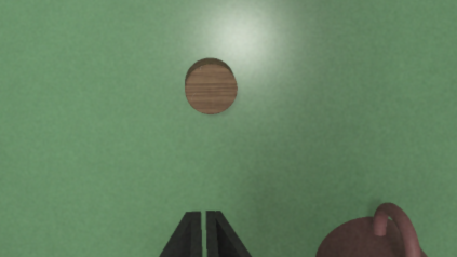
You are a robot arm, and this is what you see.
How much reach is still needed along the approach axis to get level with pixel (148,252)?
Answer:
around 8.3 inches
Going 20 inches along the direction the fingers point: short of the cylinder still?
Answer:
no
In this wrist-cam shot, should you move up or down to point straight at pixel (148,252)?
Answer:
down
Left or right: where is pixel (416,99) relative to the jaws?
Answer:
right
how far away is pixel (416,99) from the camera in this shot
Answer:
around 12.7 inches
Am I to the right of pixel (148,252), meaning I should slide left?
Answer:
yes
